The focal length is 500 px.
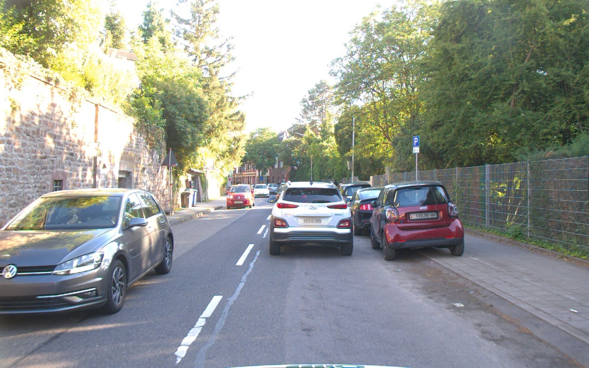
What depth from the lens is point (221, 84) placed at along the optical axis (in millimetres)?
54629

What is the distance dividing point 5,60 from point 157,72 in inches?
641

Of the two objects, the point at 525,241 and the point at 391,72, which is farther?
the point at 391,72

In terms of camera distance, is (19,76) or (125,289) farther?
(19,76)

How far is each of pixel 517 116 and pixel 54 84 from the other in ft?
40.1

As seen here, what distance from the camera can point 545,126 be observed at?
13.7 metres

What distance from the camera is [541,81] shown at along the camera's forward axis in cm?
1363

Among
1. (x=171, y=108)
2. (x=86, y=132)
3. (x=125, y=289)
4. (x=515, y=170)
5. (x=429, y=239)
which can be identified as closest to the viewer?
(x=125, y=289)

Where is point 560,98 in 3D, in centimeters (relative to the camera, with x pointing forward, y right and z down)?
(1400, 738, -223)

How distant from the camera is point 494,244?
11821mm

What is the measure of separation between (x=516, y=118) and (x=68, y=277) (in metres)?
13.0

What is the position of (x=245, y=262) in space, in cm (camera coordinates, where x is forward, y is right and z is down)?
(955, -104, 149)

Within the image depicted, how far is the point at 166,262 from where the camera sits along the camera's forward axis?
8.36 meters

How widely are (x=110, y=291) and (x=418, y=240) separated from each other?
249 inches

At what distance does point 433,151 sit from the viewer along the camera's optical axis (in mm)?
20856

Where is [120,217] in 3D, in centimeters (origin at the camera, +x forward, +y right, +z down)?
(653, -236, 46)

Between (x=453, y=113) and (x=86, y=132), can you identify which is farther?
(x=453, y=113)

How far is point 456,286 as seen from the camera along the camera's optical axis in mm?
7546

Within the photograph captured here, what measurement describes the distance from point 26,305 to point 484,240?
34.2ft

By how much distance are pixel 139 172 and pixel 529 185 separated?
14.5 metres

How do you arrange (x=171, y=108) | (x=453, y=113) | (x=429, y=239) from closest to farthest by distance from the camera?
(x=429, y=239), (x=453, y=113), (x=171, y=108)

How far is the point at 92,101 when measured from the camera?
14.8m

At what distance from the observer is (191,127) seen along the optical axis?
25802 millimetres
